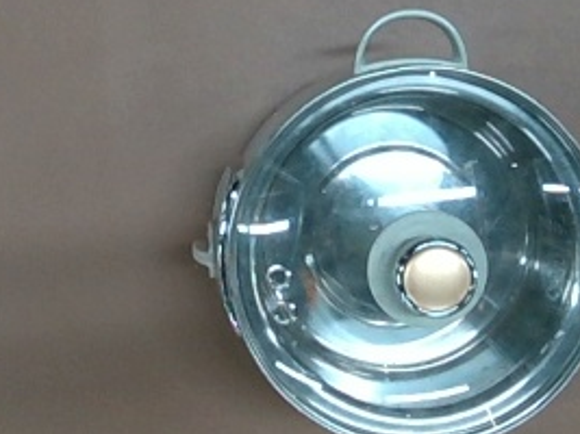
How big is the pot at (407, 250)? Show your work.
True size ≈ 25.2 cm
Edges: (276, 114), (556, 394)
Apparent size = √((556 - 276)² + (394 - 114)²) = 396 px
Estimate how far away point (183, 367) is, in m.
0.663
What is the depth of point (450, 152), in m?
0.608
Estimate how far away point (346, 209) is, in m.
0.608
